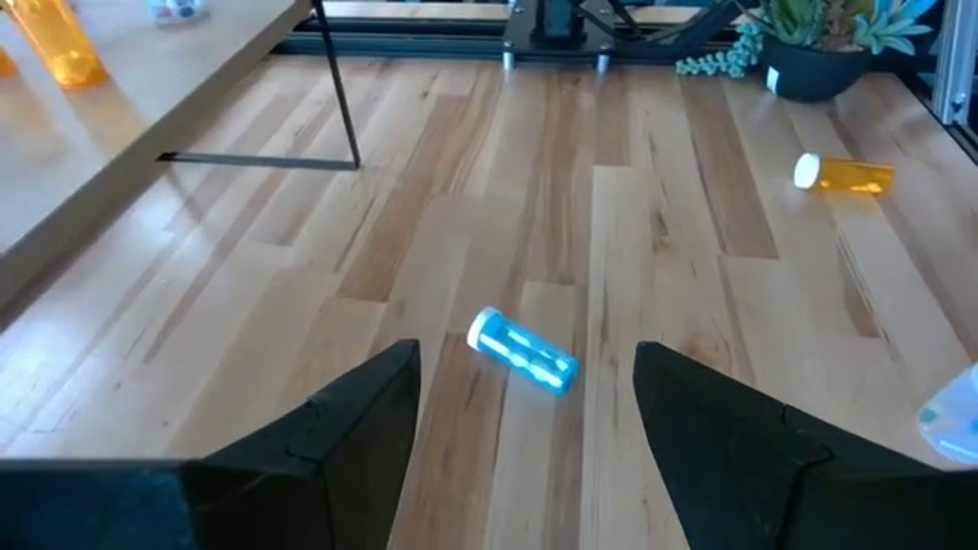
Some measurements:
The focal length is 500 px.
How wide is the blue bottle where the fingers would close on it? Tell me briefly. 2.4 cm or so.
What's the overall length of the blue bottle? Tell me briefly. It comes to about 6.6 cm.
